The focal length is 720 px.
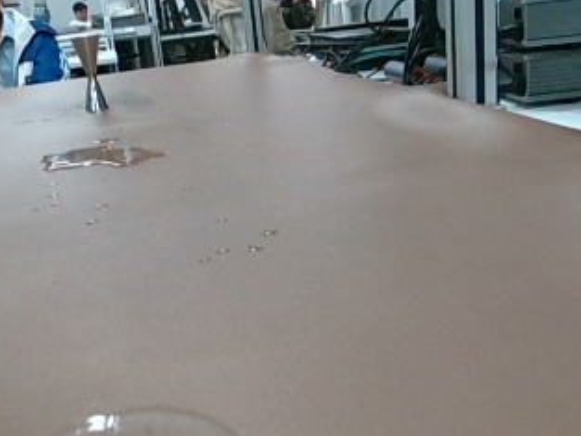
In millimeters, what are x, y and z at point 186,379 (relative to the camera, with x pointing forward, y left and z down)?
(295, 43, 67)

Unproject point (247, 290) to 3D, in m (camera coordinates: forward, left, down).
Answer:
(0.379, 0.023, 0.038)

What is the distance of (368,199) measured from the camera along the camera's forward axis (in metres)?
0.517

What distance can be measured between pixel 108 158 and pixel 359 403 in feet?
1.806

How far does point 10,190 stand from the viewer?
25.88 inches

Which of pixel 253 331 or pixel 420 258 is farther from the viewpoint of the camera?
pixel 420 258

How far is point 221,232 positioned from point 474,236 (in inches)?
6.38

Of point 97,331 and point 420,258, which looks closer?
point 97,331

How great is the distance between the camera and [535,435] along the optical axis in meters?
0.238

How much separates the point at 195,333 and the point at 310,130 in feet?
1.579

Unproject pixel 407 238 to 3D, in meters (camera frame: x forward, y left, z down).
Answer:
(0.432, -0.069, 0.012)

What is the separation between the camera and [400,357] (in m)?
0.297

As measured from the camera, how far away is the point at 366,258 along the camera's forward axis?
408mm

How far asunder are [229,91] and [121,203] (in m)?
0.649

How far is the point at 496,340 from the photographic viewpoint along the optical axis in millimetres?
302

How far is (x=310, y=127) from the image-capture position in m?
0.812

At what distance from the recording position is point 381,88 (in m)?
1.033

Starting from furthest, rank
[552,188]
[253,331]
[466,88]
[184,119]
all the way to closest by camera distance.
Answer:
[184,119]
[466,88]
[552,188]
[253,331]

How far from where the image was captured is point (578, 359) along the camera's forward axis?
283mm

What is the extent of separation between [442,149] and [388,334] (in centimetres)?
34.8

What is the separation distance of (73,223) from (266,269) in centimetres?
20.0

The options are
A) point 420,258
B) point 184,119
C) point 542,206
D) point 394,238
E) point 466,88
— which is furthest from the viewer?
point 184,119
